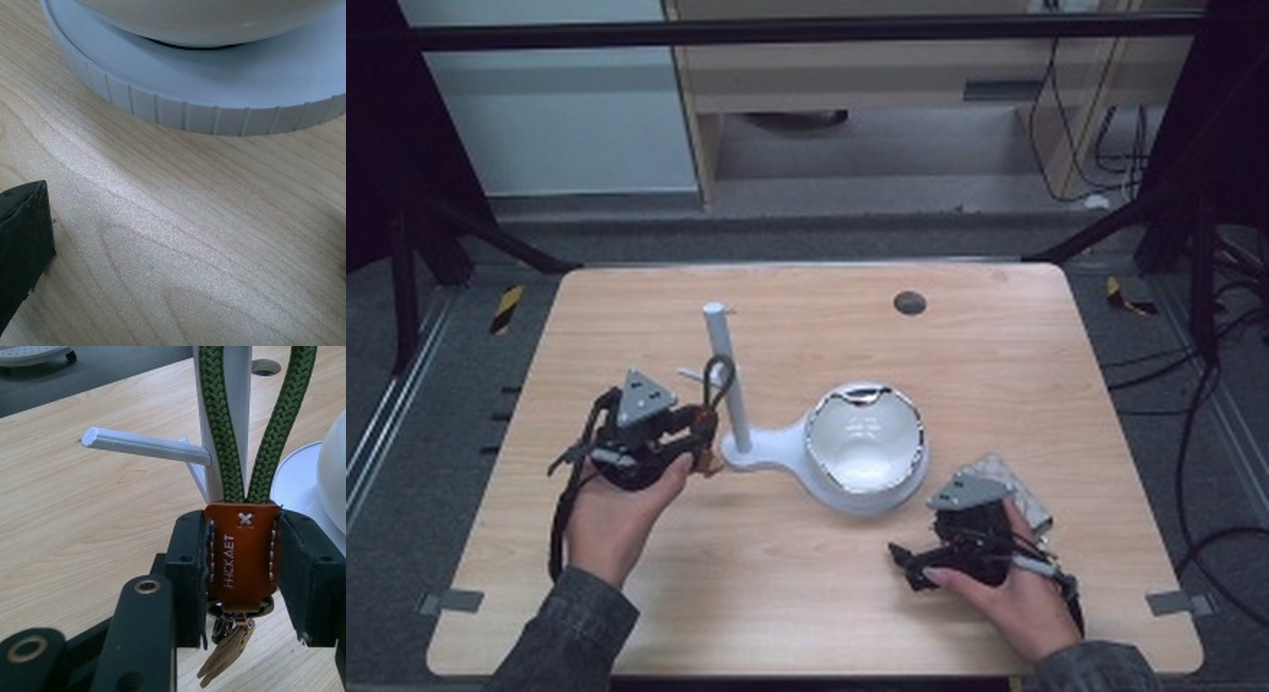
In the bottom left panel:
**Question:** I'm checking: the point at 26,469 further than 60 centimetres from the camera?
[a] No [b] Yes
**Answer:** [a]

